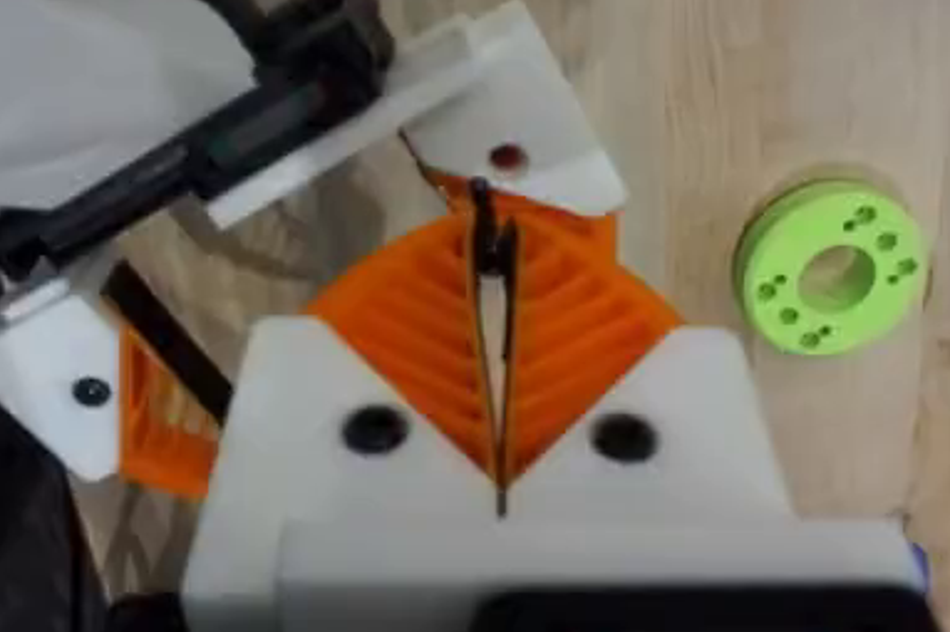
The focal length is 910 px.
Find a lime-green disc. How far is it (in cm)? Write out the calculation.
Location: (832, 258)
Opposite edges: (745, 308), (914, 224)
Size in the image = √((914 − 745)² + (308 − 224)²) = 189 px
Actual size ≈ 8.7 cm
Distance from the camera = focal length × actual size / size in the image = 910 × 8.7 / 189 = 41.9 cm
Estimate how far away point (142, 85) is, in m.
0.171
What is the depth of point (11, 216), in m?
0.209
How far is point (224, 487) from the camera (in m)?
0.128
